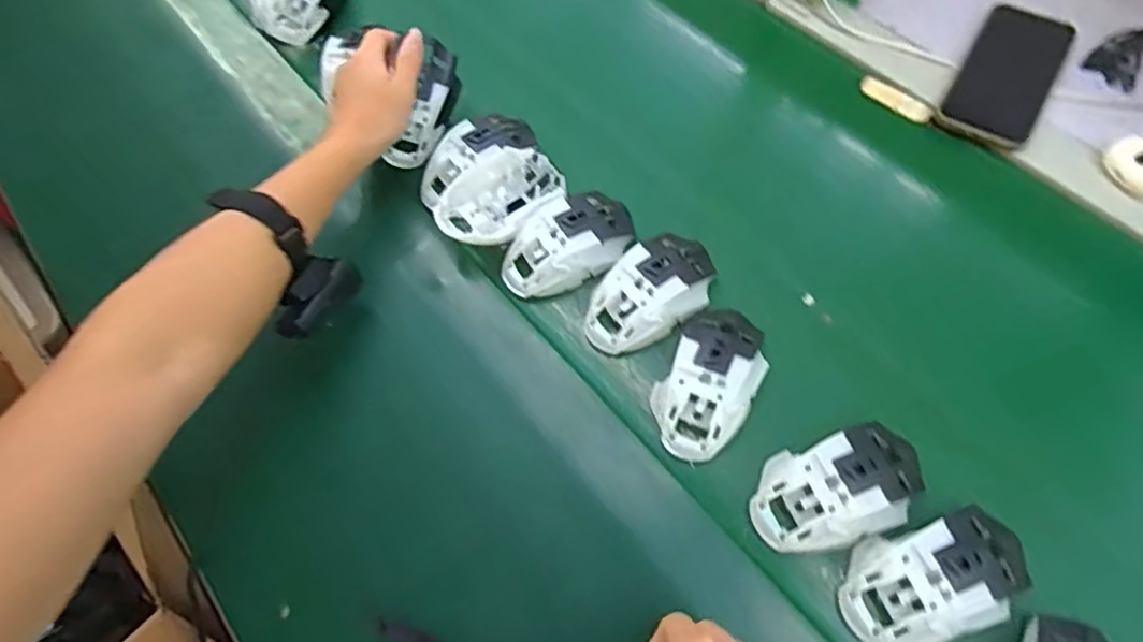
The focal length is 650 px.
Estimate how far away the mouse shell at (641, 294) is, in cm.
50.7
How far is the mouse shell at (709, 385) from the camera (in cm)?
47.3
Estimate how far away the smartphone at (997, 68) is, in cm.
58.1
